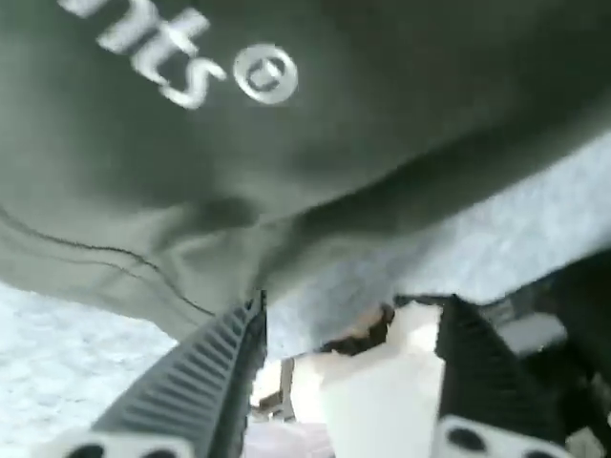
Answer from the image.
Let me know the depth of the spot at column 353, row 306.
around 19.5 centimetres
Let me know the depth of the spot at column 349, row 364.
around 19.2 centimetres
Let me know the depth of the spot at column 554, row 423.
around 7.8 centimetres
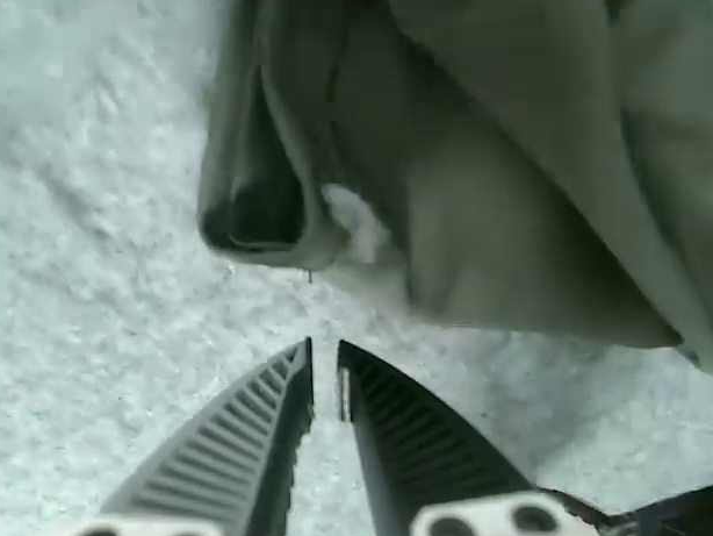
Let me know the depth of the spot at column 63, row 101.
around 13.4 centimetres
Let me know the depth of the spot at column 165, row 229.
around 16.0 centimetres
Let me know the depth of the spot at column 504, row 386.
around 21.6 centimetres
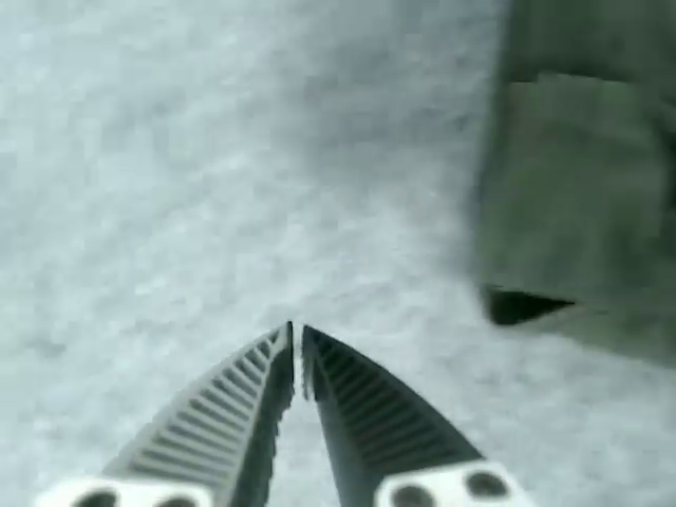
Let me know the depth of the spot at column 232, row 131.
around 17.5 centimetres
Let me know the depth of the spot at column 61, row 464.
around 23.1 centimetres
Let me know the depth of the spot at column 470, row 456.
around 8.1 centimetres
